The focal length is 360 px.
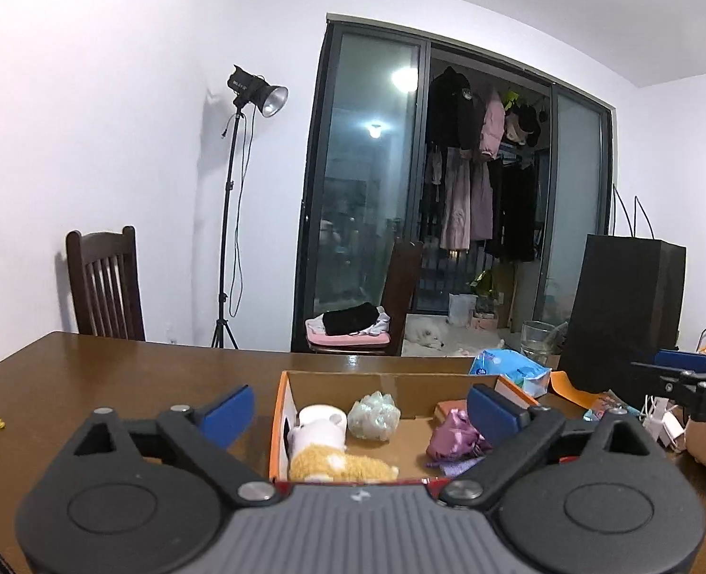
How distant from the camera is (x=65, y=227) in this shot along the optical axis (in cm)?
65.5

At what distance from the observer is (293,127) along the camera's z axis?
5.825 ft

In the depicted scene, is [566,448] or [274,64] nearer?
[566,448]

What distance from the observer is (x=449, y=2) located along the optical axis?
5.728 ft

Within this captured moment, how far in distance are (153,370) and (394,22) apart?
7.337ft

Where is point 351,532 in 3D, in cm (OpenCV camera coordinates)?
(-0.1, 3.9, 4.7)

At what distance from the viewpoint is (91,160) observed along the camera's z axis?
0.72m

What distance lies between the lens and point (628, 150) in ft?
6.90

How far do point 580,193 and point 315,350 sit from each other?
7.208ft

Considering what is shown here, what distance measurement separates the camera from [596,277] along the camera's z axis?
617 mm

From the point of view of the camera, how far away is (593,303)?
61.6 cm

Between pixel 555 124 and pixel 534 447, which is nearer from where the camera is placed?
pixel 534 447

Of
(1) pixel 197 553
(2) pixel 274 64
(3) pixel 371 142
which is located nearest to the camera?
(1) pixel 197 553

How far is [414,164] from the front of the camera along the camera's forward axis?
202.0cm

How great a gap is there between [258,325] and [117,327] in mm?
1053

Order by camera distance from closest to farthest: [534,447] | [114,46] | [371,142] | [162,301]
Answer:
1. [534,447]
2. [114,46]
3. [162,301]
4. [371,142]

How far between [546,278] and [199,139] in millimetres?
2391

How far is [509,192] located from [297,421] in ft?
11.08

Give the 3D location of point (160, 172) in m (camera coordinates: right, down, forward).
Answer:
(-0.778, -0.469, 1.232)

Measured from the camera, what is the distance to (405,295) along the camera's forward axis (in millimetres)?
1717

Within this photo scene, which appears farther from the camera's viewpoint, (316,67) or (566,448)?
(316,67)

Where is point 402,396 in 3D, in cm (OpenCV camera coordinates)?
(6.9, 15.2, 47.8)

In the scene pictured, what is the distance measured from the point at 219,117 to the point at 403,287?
4.415 ft
